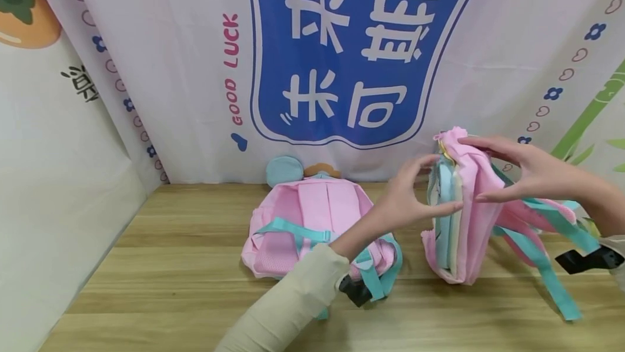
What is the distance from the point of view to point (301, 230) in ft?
1.662

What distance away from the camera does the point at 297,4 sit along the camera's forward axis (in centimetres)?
46.6

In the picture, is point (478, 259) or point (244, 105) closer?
point (478, 259)

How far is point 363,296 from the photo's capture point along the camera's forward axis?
385 millimetres

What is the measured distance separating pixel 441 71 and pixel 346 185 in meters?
0.346

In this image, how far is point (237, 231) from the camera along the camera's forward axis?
0.633 metres

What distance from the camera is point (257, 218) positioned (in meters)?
0.617

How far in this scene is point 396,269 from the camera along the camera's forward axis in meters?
0.515

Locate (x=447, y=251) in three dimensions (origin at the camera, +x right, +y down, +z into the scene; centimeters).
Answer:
(21.8, 13.5, 45.2)

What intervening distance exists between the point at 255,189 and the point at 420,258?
43.2 cm

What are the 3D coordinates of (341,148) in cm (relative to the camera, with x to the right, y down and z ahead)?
(7.2, -7.7, 70.0)

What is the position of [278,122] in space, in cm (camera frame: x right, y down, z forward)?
(-7.5, -13.2, 62.8)

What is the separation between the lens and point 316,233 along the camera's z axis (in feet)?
1.687

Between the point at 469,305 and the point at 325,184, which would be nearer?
the point at 469,305

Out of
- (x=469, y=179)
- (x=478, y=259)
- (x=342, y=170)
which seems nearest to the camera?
(x=469, y=179)

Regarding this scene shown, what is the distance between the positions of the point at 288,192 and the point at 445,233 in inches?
14.08

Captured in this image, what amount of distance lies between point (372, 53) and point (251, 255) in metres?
0.462

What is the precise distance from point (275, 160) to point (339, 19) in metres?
0.376

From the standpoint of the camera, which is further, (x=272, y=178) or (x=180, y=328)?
(x=272, y=178)

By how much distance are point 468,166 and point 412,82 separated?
0.279m

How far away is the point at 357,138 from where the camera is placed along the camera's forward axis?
2.211 feet

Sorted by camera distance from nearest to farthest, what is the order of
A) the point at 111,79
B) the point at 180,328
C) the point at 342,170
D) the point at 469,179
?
the point at 469,179
the point at 180,328
the point at 111,79
the point at 342,170

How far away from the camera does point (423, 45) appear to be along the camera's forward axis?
0.507 meters
